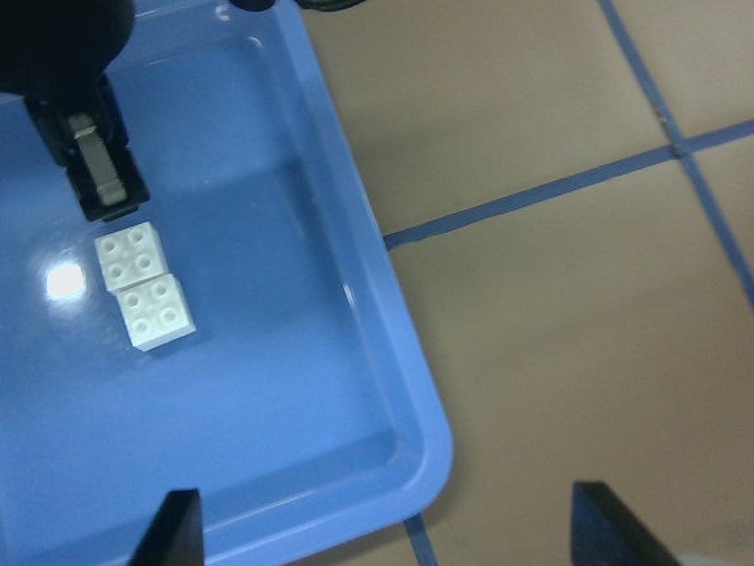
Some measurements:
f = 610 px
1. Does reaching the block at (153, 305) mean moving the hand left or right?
Left, that's it.
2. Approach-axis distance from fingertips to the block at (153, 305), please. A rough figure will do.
18cm ahead.
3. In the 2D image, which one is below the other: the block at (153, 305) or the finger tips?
In the 2D image, the finger tips are below the block at (153, 305).
